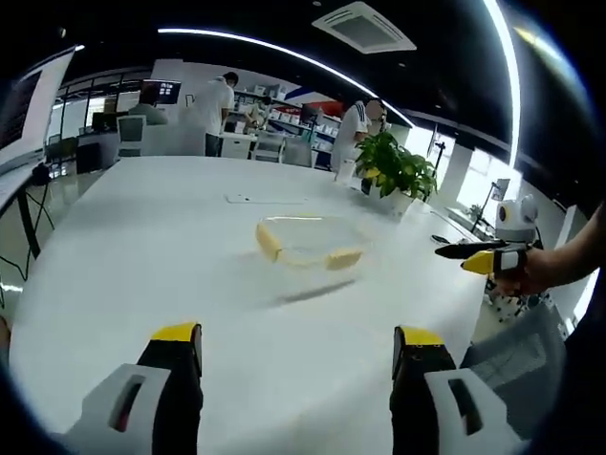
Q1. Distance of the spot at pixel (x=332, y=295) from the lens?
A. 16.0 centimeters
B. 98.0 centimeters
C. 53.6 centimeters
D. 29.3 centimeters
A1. D

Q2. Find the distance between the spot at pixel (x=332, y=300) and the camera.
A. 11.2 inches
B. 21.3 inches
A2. A

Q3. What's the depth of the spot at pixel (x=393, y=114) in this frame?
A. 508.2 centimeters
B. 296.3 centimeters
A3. A

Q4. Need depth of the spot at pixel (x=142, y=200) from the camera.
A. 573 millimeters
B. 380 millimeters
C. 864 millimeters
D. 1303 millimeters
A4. B

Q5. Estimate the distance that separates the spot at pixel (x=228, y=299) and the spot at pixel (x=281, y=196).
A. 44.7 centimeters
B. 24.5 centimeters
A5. A

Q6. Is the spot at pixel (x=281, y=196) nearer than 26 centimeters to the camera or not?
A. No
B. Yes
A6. A

